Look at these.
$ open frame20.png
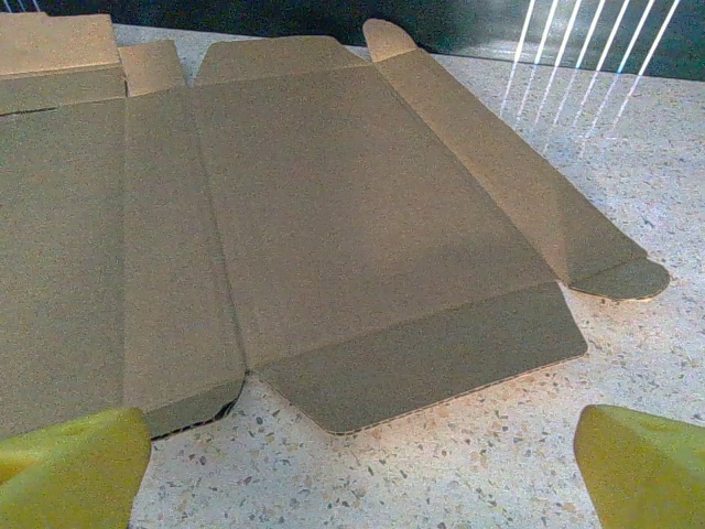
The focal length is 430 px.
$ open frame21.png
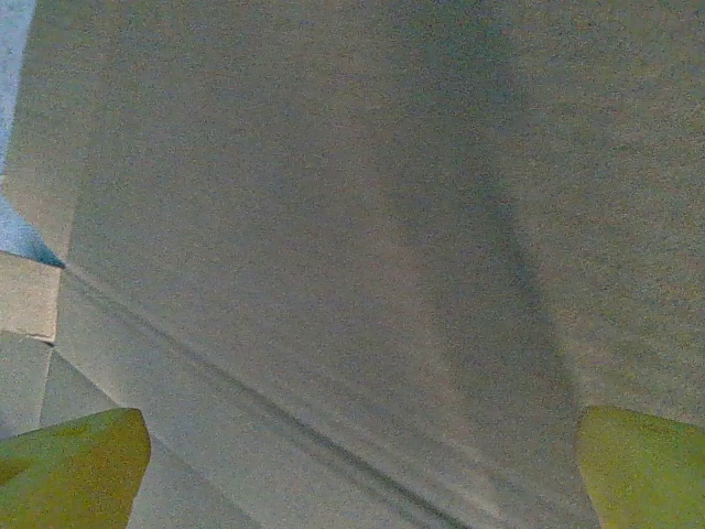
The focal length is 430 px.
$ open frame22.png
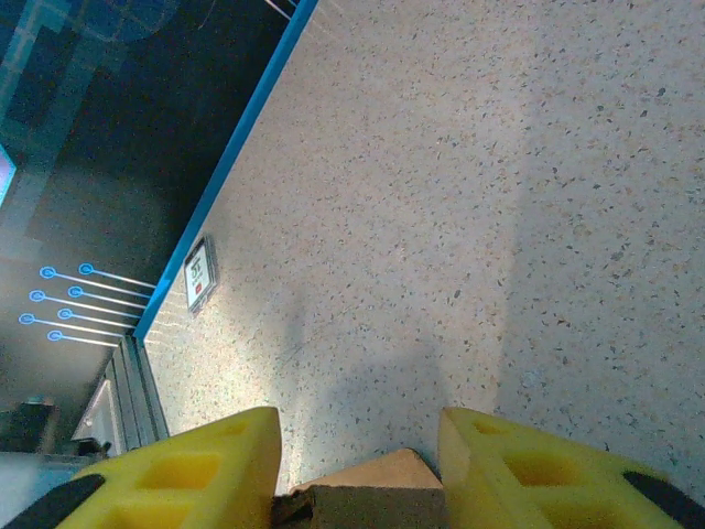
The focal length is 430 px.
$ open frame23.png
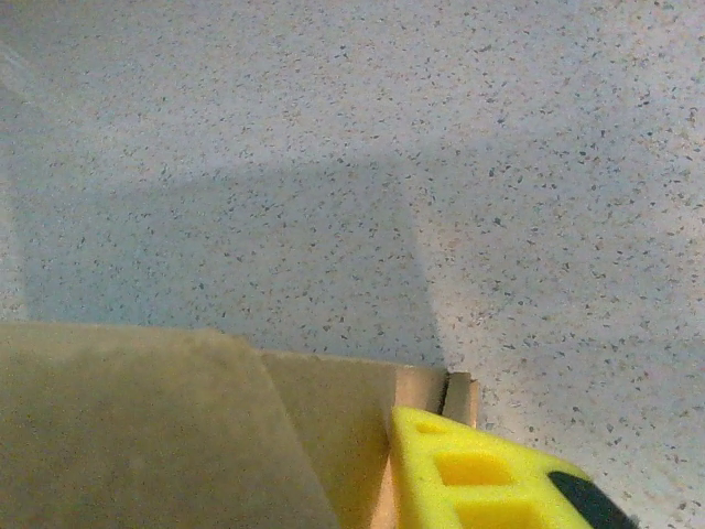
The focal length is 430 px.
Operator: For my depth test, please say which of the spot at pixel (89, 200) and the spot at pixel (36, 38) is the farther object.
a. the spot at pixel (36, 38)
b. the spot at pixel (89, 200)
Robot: a.
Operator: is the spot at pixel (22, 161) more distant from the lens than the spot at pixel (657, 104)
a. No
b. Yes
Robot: b.
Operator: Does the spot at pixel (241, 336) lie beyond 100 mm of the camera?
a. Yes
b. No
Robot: a.
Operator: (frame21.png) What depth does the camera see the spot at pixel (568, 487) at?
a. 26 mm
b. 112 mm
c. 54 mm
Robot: b.
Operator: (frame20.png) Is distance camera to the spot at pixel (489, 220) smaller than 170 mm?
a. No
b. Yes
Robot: a.
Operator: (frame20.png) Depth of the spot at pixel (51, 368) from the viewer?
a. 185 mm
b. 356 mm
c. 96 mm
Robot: a.
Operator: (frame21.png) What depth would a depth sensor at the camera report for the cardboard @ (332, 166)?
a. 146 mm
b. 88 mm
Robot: a.
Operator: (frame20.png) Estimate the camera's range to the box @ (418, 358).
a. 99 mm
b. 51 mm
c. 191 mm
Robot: c.
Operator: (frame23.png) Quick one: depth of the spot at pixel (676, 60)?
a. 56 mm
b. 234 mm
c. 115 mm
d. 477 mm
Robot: b.
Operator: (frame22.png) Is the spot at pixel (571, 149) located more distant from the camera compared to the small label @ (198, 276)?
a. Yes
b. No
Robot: b.
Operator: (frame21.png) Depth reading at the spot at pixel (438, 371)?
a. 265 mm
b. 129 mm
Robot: b.
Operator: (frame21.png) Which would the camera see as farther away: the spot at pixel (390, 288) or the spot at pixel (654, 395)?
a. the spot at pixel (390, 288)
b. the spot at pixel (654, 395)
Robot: a.
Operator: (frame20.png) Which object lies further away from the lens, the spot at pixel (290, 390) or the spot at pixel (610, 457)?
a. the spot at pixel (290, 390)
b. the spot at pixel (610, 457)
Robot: a.
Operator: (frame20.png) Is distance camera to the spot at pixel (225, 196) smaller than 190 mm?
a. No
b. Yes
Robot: a.
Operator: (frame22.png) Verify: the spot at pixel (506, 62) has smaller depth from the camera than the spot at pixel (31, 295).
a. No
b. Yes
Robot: b.
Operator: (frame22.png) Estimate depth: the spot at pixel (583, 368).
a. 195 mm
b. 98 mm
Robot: a.
